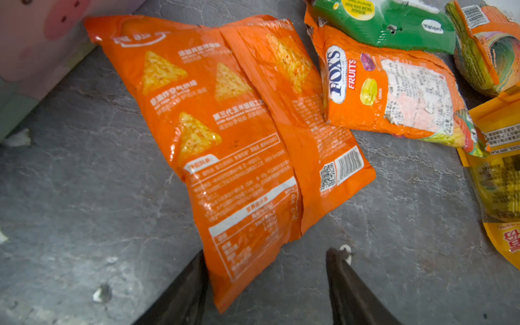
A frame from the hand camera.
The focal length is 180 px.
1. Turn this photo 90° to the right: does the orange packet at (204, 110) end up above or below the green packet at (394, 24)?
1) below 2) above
2
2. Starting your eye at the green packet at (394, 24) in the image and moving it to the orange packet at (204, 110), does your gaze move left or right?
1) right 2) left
2
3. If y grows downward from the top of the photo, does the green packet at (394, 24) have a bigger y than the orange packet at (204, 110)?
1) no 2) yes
1
